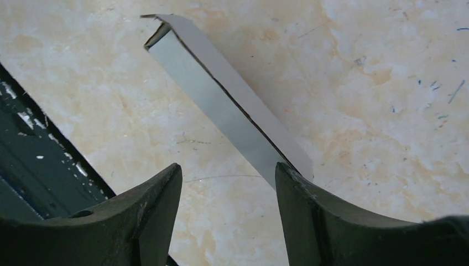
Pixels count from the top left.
Camera distance of the grey-white cardboard box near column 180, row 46? (in cm) Tell me briefly. Approximately 12.4cm.
left/right distance from the fingertips to the grey-white cardboard box
(in cm) Tell me briefly. For the grey-white cardboard box: 2.4cm left.
